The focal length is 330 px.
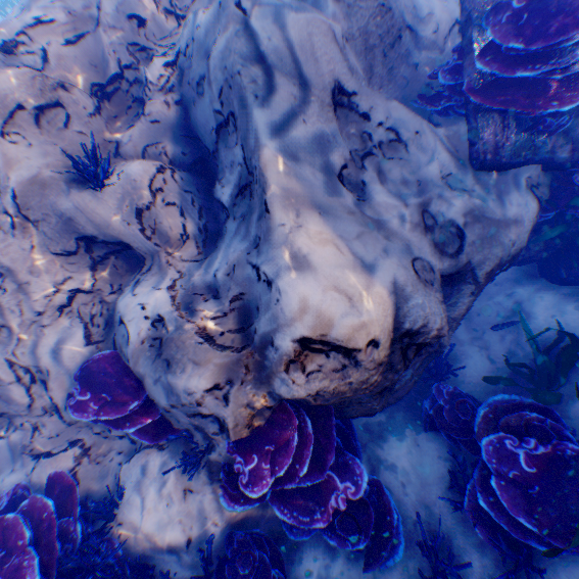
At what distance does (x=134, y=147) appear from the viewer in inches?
176

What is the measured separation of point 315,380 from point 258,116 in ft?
8.06

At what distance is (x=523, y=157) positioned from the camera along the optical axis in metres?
4.43

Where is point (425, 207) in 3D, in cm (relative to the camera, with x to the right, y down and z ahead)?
(165, -98, 392)

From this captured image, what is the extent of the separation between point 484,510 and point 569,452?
42.3 inches

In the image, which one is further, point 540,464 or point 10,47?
point 10,47

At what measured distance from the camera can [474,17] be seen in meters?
4.23

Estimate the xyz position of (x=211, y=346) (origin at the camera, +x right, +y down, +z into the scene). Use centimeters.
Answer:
(-78, 59, 334)

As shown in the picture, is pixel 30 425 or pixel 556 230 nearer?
pixel 30 425

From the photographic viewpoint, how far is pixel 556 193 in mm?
4754

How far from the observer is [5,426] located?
13.9ft

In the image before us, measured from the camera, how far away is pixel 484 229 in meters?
3.95

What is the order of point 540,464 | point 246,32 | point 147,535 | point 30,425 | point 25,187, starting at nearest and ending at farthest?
point 540,464 < point 246,32 < point 147,535 < point 25,187 < point 30,425

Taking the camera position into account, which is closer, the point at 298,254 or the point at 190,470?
the point at 298,254

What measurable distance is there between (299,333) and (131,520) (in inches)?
117

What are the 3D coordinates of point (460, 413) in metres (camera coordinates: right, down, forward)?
(2.19, 1.59, 4.03)

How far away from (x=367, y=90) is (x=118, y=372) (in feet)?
14.6

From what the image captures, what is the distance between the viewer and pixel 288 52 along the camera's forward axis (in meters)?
3.34

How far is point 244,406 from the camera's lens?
3069 mm

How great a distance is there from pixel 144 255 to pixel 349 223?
2707 mm

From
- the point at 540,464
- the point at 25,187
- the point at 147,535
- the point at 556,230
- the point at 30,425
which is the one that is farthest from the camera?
the point at 556,230

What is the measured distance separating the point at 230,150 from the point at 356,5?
101 inches

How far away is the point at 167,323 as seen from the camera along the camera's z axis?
349 centimetres
